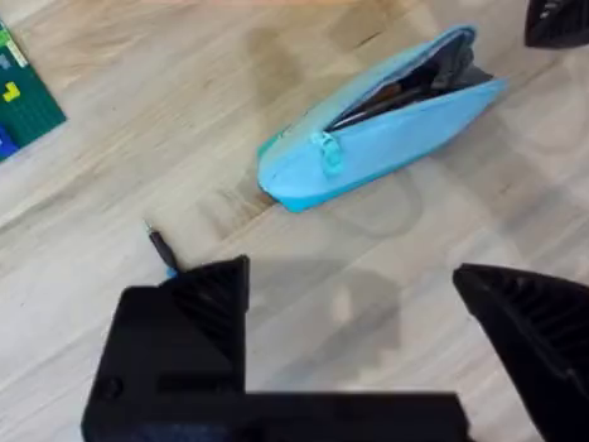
To grasp the light turquoise bag, the gripper must open about 9 cm.
The physical length of the light turquoise bag comes to roughly 23 cm.
